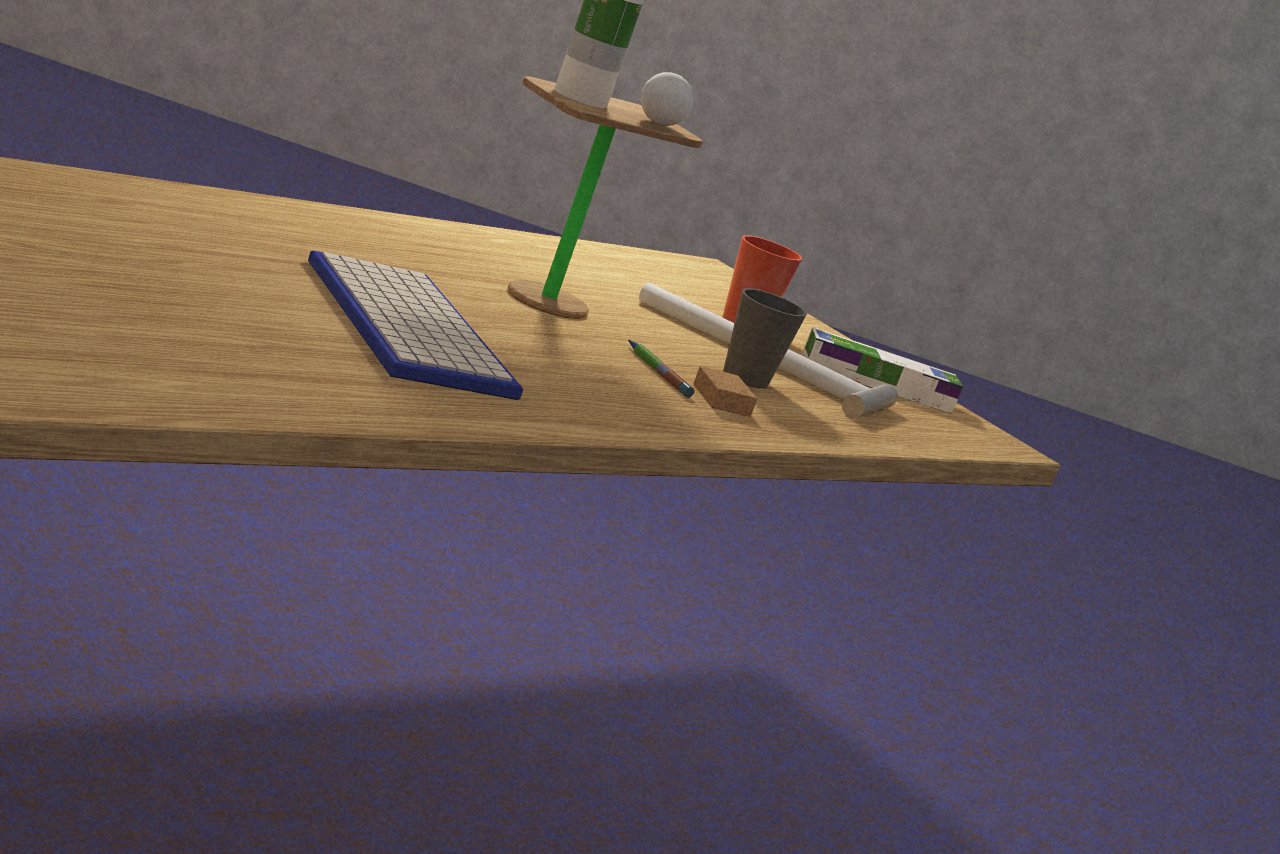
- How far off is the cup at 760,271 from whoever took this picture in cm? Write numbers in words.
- Two hundred twenty-five centimetres
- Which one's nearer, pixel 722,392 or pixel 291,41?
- Pixel 722,392
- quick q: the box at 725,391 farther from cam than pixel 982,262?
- No
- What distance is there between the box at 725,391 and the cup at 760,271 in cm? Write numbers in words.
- Thirty-six centimetres
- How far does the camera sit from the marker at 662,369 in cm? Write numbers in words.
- One hundred ninety-seven centimetres
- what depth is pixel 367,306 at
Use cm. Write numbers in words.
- One hundred seventy-nine centimetres
